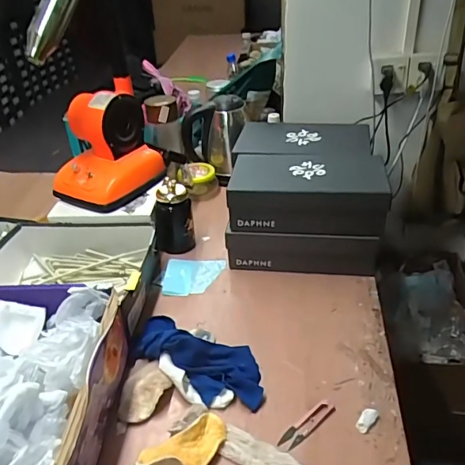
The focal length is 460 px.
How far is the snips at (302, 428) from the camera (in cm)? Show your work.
Opposite edges: (280, 449), (330, 403)
Physical size ≈ 9.8 cm
Size in pixels = √((330 − 280)² + (449 − 403)²) = 68 px
Depth = focal length × physical size ÷ size in pixels = 460 × 9.8 ÷ 68 = 66.3 cm
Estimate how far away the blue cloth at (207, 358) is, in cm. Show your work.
Opposite edges: (134, 349), (264, 396)
Physical size ≈ 22.6 cm
Size in pixels = √((264 − 134)² + (396 − 349)²) = 138 px
Depth = focal length × physical size ÷ size in pixels = 460 × 22.6 ÷ 138 = 75.3 cm
